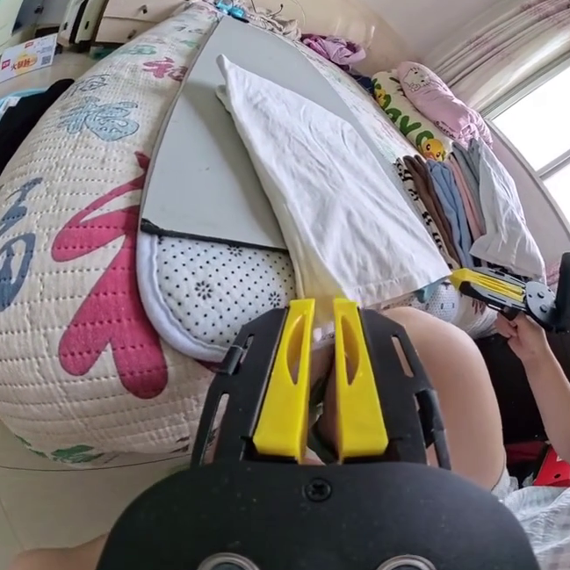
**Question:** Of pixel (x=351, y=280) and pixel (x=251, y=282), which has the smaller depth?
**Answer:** pixel (x=251, y=282)

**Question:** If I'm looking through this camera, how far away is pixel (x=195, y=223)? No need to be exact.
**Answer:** 17cm

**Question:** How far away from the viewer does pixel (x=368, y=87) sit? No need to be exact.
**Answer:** 146cm

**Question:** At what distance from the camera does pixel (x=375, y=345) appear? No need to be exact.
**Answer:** 9cm

